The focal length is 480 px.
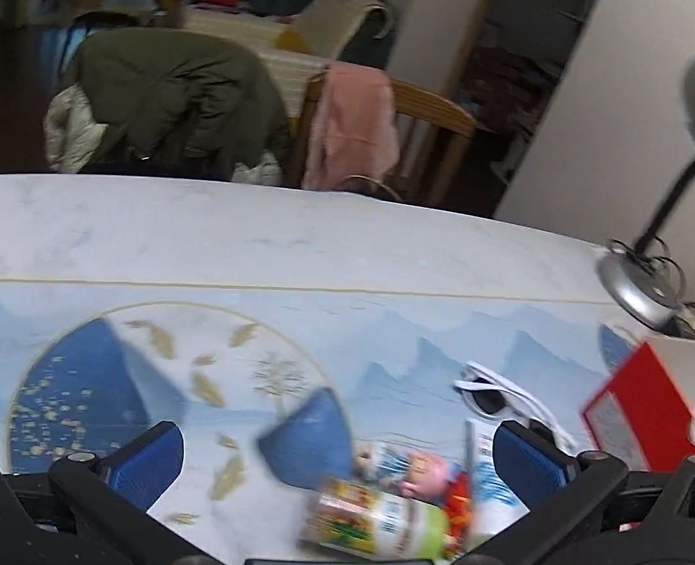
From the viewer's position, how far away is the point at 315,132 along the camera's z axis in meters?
1.108

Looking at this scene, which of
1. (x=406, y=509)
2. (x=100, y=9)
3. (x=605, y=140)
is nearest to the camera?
(x=406, y=509)

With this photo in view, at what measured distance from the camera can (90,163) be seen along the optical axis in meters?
1.074

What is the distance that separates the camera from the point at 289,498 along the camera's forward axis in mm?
295

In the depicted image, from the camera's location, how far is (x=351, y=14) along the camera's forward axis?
1920mm

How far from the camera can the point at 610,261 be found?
715mm

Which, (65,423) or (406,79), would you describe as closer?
(65,423)

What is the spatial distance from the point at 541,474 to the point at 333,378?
0.293m

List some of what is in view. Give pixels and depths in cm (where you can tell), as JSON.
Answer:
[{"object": "jar", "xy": [377, 526], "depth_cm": 25.3}, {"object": "box", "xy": [644, 410], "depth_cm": 36.3}, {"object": "tube", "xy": [493, 494]}, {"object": "toy", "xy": [419, 471], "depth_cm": 30.9}]

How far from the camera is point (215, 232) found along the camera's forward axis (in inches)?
19.45

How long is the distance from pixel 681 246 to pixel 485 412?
2.421ft

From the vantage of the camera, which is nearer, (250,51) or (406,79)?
(250,51)

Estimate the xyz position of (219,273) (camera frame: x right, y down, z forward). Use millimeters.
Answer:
(-121, -9, 447)

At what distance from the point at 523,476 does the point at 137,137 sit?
1.230 metres

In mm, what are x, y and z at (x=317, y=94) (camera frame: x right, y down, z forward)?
(-69, -436, 1062)

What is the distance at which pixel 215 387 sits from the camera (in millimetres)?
347

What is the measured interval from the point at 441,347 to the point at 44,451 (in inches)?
14.01

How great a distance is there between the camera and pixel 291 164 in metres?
1.191
